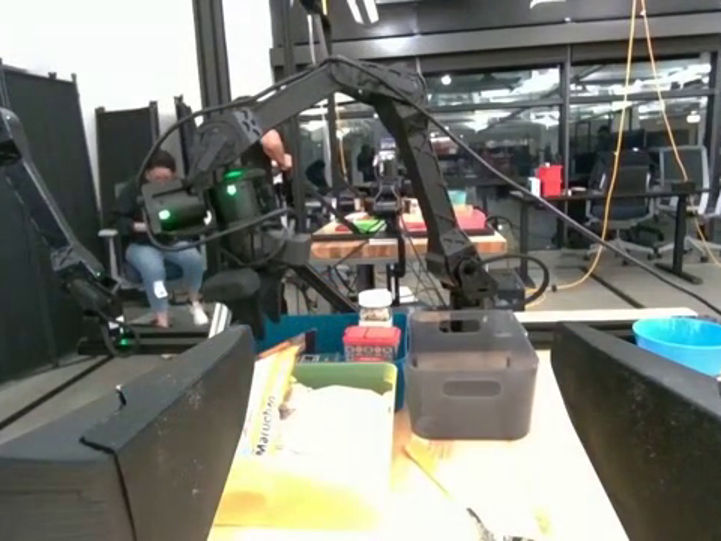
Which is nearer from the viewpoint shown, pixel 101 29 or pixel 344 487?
pixel 344 487

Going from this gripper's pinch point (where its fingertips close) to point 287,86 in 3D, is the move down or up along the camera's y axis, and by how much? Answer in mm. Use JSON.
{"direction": "up", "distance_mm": 247}

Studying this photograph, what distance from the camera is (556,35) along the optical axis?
161.07 inches

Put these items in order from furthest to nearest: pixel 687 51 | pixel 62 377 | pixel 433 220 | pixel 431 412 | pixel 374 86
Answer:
pixel 687 51, pixel 62 377, pixel 433 220, pixel 374 86, pixel 431 412

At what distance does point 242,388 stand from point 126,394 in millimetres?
27

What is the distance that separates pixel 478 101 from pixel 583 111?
918 mm

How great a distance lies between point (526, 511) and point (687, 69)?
16.242 ft

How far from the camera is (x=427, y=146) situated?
0.674m

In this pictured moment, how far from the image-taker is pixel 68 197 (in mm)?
3396

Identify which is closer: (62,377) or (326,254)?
(326,254)

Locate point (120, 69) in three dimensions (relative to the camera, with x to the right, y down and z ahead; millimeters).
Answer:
(-1871, -1569, 3823)

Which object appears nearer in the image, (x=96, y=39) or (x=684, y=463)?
(x=684, y=463)

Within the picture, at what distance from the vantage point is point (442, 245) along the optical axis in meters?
0.697

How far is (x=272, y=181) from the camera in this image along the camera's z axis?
2.085 ft

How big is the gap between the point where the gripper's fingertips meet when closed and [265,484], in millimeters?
333

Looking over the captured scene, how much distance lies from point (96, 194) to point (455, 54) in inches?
125.30

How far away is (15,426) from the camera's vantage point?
2455 mm

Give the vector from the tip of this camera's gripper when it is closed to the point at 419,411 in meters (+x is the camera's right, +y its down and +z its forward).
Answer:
(0.049, 0.126, 0.395)

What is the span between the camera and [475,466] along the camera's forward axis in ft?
1.505

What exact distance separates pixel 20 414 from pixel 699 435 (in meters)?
3.182

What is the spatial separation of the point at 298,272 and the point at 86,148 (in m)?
3.567

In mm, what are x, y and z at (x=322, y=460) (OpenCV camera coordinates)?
(-31, 157, 405)

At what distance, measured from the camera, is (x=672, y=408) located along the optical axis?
3.02 inches

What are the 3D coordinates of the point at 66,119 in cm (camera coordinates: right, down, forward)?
(-206.4, -106.2, 344.3)

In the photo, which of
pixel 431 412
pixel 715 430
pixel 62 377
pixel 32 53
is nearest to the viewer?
pixel 715 430

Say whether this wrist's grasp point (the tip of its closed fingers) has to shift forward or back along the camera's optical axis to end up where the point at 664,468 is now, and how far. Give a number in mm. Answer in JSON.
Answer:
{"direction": "back", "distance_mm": 30}

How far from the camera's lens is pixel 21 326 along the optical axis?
9.775 feet
